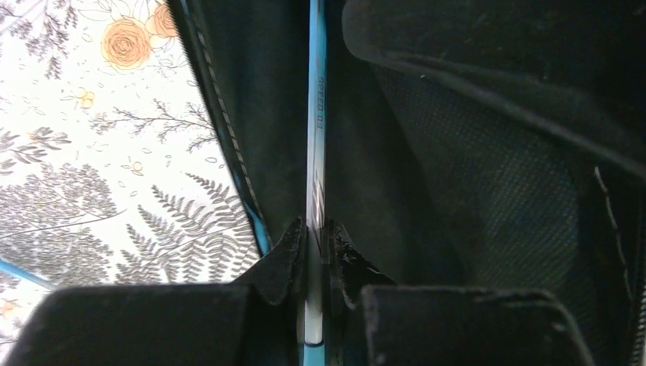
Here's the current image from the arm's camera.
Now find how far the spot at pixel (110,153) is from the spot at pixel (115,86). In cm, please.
5.1 cm

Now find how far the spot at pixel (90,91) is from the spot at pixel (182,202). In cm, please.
11.1 cm

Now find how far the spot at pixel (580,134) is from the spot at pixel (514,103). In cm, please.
1.2 cm

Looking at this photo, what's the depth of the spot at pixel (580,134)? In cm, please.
6.0 cm

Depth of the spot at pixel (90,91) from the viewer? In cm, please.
25.8 cm

